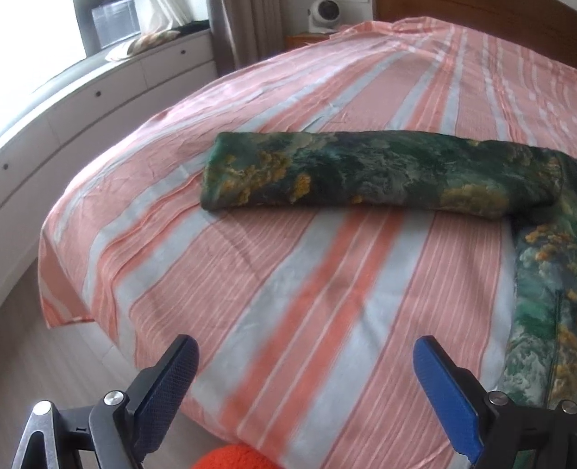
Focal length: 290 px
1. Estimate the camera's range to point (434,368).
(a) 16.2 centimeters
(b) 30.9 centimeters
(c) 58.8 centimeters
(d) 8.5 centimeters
(d)
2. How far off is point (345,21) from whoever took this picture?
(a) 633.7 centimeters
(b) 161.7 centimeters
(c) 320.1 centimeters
(b)
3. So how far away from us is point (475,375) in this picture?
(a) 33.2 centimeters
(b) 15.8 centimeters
(b)
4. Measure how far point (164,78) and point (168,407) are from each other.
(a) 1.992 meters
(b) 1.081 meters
(a)
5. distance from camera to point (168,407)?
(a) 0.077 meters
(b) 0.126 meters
(a)
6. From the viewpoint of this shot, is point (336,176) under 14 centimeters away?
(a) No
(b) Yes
(a)
